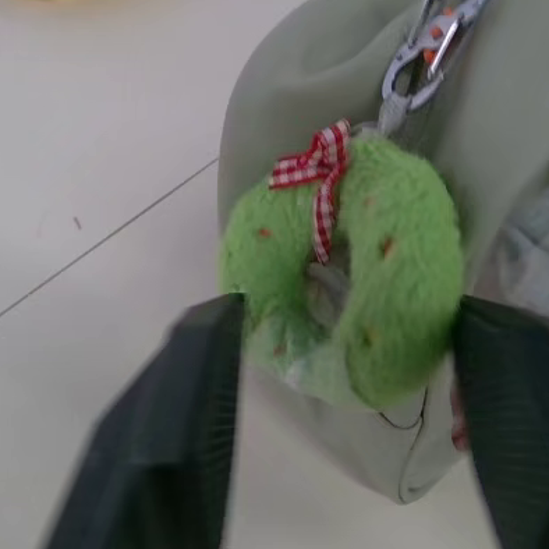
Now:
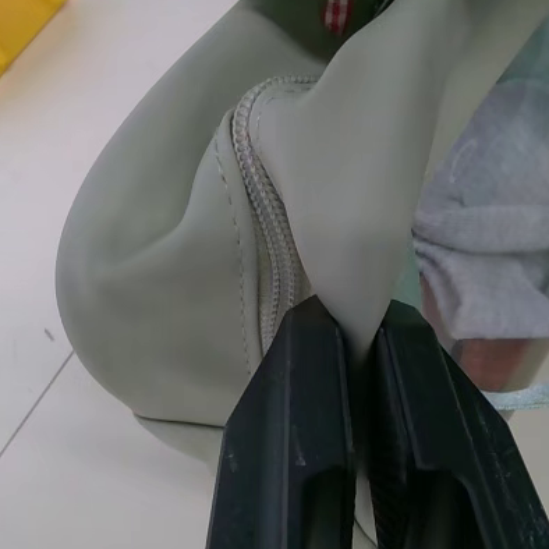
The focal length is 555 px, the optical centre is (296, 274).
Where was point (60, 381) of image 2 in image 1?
[84, 263]
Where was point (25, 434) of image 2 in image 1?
[37, 300]
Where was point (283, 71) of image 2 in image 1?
hidden
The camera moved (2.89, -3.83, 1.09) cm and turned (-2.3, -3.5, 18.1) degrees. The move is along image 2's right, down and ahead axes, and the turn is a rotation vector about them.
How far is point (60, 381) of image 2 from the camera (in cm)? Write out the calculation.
Match in image 1: (84, 263)
Lens distortion: small
With the camera's turn undone = (84, 263) rotated by (2.3, 3.5, -18.1) degrees = (125, 301)
Parallax in y = 301 - 381 = -80 px
Pixels from centre = 301 - 274 = 27 px
Depth = (focal length * move down - pixels from centre * move ahead) / parallax = (555 * (-3.83) - 27 * 1.09) / (-80) = (-2125.65 - 29.43) / (-80) = -2155.08 / (-80) = 26.9 cm
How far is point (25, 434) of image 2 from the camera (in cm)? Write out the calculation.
Match in image 1: (37, 300)
Lens distortion: small
With the camera's turn undone = (37, 300) rotated by (2.3, 3.5, -18.1) degrees = (94, 349)
Parallax in y = 349 - 434 = -85 px
Pixels from centre = 349 - 274 = 75 px
Depth = (focal length * move down - pixels from centre * move ahead) / parallax = (555 * (-3.83) - 75 * 1.09) / (-85) = (-2125.65 - 81.75) / (-85) = -2207.4 / (-85) = 26.0 cm
